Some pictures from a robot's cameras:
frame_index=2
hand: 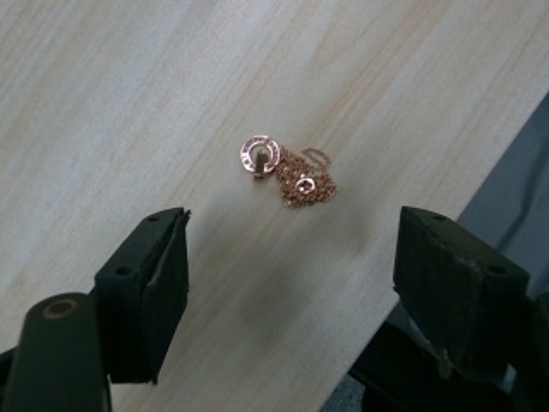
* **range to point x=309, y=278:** 13 cm.
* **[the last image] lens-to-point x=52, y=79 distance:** 11 cm.
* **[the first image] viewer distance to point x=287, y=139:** 12 cm.
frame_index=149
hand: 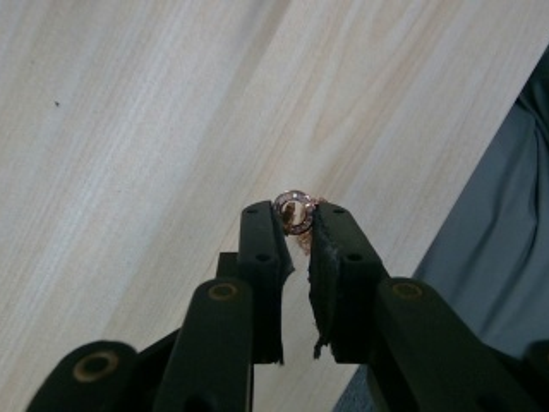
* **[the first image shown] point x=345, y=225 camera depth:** 13 cm.
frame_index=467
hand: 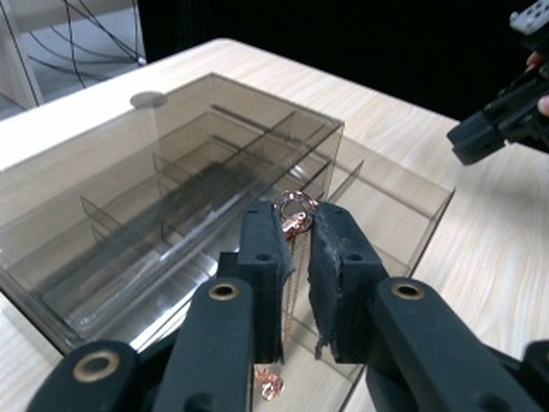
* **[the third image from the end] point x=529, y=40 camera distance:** 12 cm.
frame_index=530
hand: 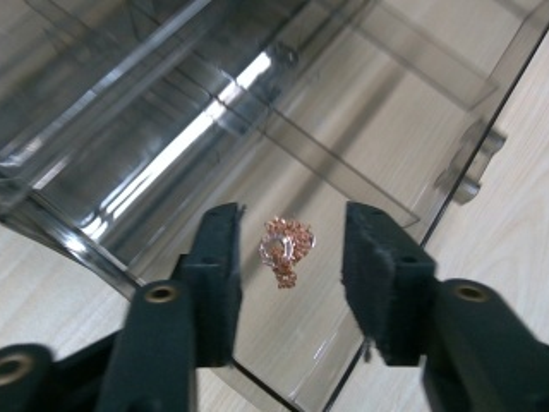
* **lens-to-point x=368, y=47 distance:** 26 cm.
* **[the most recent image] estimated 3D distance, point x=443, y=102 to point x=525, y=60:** 8 cm.
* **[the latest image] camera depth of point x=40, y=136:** 21 cm.
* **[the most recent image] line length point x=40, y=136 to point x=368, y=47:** 22 cm.
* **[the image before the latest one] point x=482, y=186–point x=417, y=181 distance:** 21 cm.
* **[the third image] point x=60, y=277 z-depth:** 27 cm.
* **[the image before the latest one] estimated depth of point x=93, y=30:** 194 cm.
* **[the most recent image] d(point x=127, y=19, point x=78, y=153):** 10 cm.
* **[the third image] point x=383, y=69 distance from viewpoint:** 107 cm.
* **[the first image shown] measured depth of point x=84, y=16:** 11 cm.
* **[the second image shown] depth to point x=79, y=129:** 15 cm.
